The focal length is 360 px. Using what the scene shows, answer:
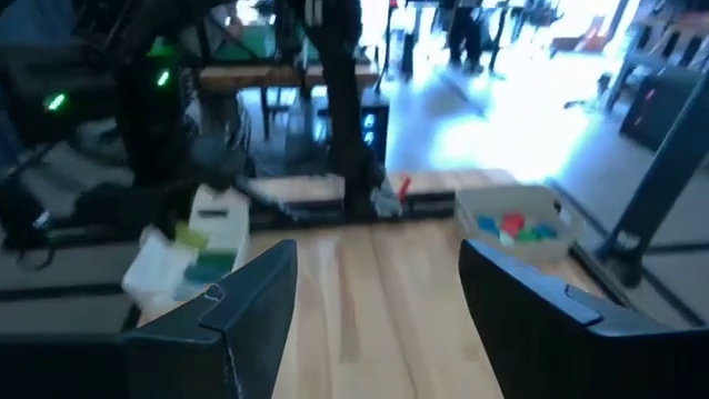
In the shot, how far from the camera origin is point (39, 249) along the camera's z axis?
0.644 meters

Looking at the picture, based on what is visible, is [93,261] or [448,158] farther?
[448,158]

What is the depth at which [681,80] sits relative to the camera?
8.619ft

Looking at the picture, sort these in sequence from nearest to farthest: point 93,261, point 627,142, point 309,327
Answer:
point 309,327
point 93,261
point 627,142

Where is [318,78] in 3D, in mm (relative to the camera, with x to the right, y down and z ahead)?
(-152, -511, 1519)

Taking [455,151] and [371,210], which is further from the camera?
[455,151]

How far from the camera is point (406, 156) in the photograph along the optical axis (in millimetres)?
2758

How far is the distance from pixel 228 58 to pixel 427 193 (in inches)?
49.88

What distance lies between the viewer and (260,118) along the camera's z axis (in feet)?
9.683

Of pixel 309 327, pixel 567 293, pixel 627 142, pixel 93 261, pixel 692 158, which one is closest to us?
pixel 567 293

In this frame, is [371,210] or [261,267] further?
[371,210]

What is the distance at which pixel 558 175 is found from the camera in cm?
256.7

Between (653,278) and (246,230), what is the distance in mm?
2052

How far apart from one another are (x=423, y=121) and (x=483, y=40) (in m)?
1.735

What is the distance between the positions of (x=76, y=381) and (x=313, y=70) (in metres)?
1.608

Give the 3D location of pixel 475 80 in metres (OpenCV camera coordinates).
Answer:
(1.444, -1.424, 4.313)

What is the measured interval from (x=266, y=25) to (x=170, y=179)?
4.497 ft

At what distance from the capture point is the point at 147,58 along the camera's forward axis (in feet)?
0.993

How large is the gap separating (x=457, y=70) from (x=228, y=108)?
12.179 ft

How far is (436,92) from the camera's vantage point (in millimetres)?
3948

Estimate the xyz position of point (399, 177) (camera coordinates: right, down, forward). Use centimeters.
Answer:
(10.1, -5.0, 81.8)

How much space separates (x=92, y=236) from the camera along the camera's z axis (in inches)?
26.26

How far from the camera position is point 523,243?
0.606 m
